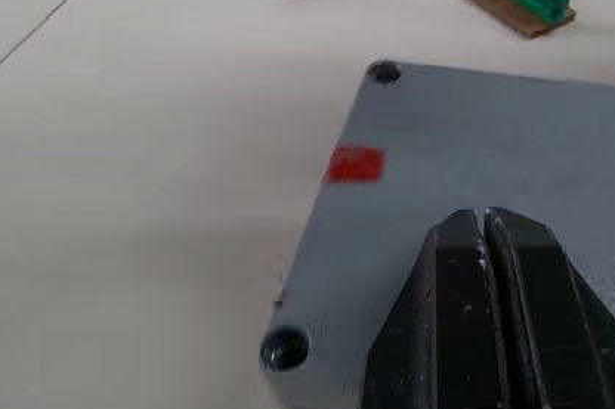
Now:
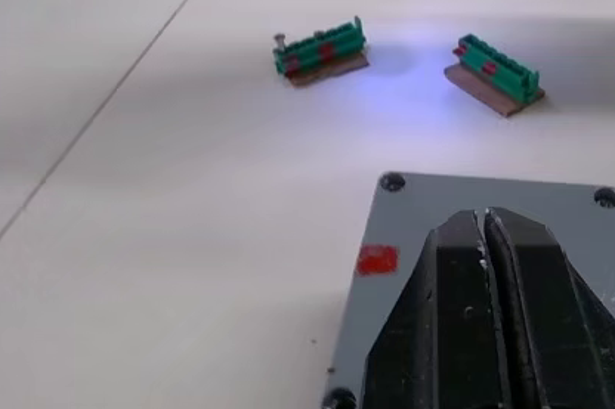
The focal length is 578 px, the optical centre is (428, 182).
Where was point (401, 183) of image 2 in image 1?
[395, 75]
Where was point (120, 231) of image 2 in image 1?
[63, 140]
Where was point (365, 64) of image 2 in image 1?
out of view
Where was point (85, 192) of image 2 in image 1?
[28, 97]
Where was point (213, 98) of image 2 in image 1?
[190, 2]
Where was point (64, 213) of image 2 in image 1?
[1, 118]
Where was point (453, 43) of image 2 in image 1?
out of view
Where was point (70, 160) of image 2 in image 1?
[16, 61]
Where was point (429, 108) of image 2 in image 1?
[439, 23]
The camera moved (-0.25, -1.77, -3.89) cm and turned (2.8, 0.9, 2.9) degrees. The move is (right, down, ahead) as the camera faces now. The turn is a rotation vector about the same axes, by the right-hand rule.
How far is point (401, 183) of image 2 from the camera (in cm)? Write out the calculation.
Match in image 1: (395, 75)
Lens distortion: small
Corrected for the turn = (395, 75) rotated by (-2.8, -0.9, -2.9) degrees = (382, 106)
Disparity in y = 106 - 183 = -77 px
Pixels from centre = 106 - 182 = -76 px
Depth = (focal length * move down - pixels from centre * move ahead) / disparity = (578 * (-1.77) - (-76) * (-3.89)) / (-77) = (-1023.06 - 295.64) / (-77) = -1318.7 / (-77) = 17.1 cm
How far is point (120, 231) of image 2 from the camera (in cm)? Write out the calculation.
Match in image 1: (63, 140)
Lens distortion: too large to triangulate
Estimated depth ~ 22.7 cm
